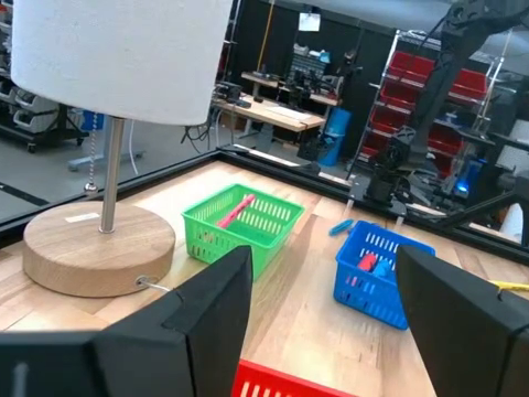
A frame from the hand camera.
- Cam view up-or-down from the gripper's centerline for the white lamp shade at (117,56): up
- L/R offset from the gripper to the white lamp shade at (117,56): left: 0.142 m
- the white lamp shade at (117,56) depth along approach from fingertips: 0.185 m
